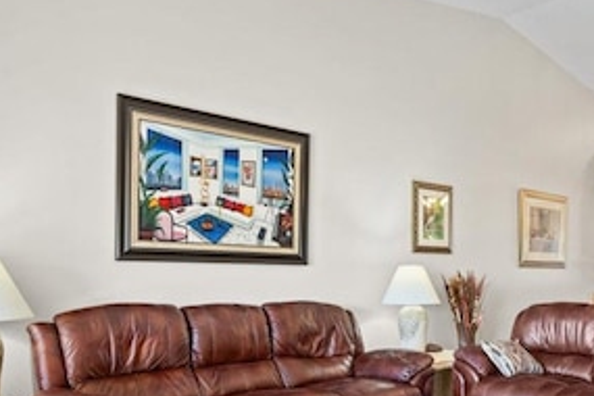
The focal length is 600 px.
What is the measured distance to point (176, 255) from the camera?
400 centimetres

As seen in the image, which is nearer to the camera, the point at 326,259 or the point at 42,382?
the point at 42,382

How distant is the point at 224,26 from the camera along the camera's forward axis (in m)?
4.32

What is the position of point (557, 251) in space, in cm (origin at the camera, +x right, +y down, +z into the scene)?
(284, 56, 618)

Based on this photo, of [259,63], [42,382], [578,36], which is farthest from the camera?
[578,36]

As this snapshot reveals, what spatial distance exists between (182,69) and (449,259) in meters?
2.71

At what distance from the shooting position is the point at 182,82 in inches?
163

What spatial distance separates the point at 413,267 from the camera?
181 inches

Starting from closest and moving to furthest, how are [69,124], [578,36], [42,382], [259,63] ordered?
[42,382] < [69,124] < [259,63] < [578,36]

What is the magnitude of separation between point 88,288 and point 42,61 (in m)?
1.26

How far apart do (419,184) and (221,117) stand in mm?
1818

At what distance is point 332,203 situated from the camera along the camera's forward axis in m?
4.67

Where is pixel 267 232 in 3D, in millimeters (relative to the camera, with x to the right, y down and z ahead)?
(-176, 254, 4330)

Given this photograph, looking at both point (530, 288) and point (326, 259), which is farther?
point (530, 288)

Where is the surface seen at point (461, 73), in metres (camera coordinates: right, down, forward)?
(1.53, -1.12, 5.54)

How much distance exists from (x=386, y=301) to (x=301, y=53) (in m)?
1.92

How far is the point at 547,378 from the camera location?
11.5ft

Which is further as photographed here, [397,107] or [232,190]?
[397,107]

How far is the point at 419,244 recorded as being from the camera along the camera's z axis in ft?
16.7

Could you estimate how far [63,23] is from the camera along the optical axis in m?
3.82

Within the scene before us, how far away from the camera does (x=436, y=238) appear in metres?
5.22

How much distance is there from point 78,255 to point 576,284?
5128mm

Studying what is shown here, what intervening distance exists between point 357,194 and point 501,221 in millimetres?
1802
